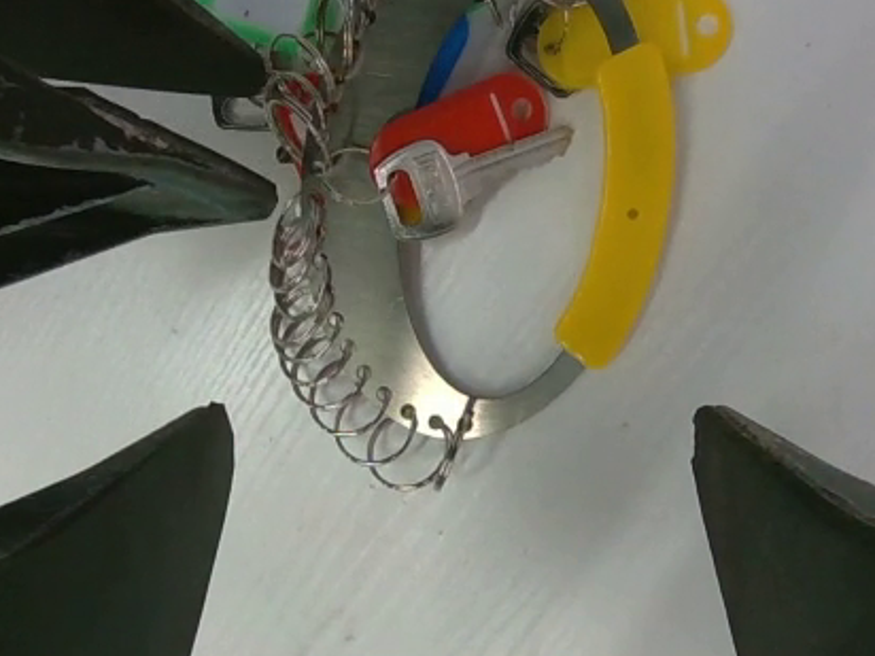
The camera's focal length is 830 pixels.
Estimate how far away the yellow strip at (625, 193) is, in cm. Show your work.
Real span ≈ 8.2 cm
Endpoints: (597, 369), (649, 46)
Span in pixels = √((649 - 597)² + (369 - 46)²) = 327 px
Distance = focal length × real span / span in pixels = 830 × 8.2 / 327 = 20.8 cm
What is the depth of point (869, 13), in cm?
20.4
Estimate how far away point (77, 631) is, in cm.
9.1
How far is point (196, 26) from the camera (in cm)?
18.3
